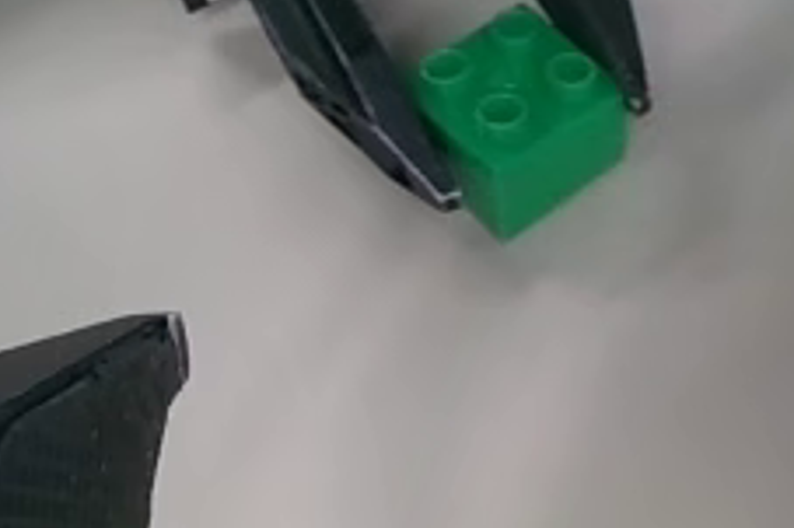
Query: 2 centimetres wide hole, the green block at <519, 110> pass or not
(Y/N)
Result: N.
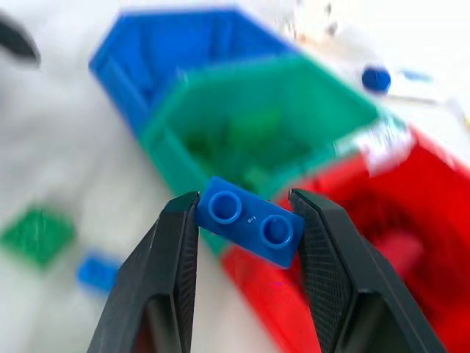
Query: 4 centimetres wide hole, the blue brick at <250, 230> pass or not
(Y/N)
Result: Y.
